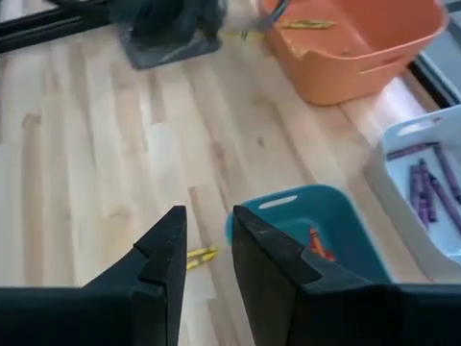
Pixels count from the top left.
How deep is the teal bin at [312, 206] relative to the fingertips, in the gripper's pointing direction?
Approx. 25 centimetres.
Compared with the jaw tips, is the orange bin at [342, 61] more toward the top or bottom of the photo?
Top.
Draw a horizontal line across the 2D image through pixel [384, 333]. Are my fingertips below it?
No.
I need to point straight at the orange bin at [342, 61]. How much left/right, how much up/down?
19 centimetres to the right and 5 centimetres up.
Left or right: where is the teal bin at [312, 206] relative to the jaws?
Right.
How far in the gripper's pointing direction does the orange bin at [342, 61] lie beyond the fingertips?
Approx. 32 centimetres.
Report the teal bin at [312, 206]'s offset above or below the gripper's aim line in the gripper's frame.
12 centimetres down.
